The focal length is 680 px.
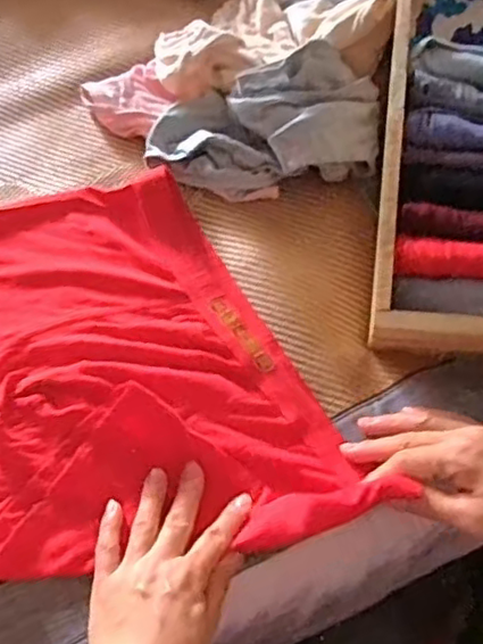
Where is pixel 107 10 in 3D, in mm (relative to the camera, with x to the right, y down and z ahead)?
(-146, -335, 730)

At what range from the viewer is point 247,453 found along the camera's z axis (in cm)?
51.9

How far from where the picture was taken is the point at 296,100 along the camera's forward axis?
61.6cm

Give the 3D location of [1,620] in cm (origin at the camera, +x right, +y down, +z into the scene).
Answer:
(-16.4, 20.4, 45.5)

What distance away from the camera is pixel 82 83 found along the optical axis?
2.265ft

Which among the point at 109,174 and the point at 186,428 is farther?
the point at 109,174

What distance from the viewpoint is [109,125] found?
665mm

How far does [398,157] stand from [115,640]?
40.7 centimetres

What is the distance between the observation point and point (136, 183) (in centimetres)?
59.1

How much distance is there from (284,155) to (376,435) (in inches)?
9.89

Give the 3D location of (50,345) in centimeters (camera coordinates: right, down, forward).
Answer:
(-15.3, 1.9, 53.5)

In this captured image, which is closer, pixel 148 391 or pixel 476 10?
pixel 148 391

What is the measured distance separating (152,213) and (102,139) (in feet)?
0.409

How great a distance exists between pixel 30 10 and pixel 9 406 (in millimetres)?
469

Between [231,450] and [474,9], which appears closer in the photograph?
[231,450]

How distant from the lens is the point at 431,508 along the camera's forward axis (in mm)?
466

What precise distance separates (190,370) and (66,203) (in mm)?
201

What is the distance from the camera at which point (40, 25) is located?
723mm

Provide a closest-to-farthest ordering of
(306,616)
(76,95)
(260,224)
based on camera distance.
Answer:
(306,616)
(260,224)
(76,95)

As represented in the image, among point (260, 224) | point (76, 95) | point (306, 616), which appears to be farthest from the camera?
point (76, 95)

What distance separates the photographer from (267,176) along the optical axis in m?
0.616

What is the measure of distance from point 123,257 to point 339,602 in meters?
0.324

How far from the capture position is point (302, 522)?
464 mm
